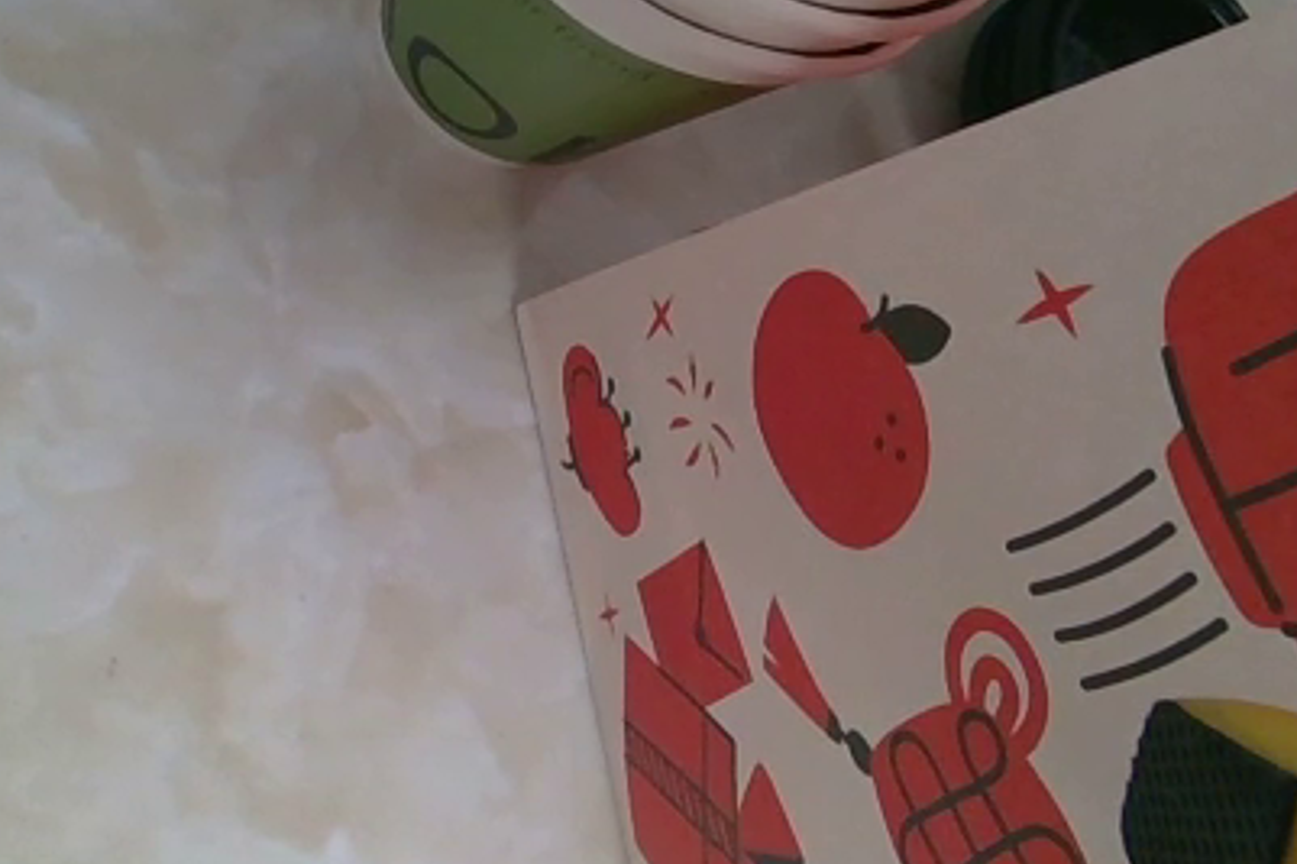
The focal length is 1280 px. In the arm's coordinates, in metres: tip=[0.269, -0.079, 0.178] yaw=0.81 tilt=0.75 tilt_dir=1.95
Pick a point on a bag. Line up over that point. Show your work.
Bag: pixel (1101, 571)
Where the gripper would land: (195, 632)
Gap right in the image ≈ 0.072 m
Gap up in the image ≈ 0.014 m
Image right, in the arm's axes = (cos(yaw), sin(yaw)) = (cos(0.81), sin(0.81)) = (0.689, 0.724)
Image up, in the arm's axes = (-sin(yaw), cos(yaw)) = (-0.724, 0.689)
Move = gap right × image right + gap up × image up = 0.072 × (0.689, 0.724) + 0.014 × (-0.724, 0.689) = (0.039, 0.062) m
Target = tip + move = (0.269, -0.079) + (0.039, 0.062) = (0.308, -0.017) m
Distance to move = √(0.039² + 0.062²) = 0.073 m
Lined up before moving (within 0.02 m)? 0.073 ≥ 0.02, so no
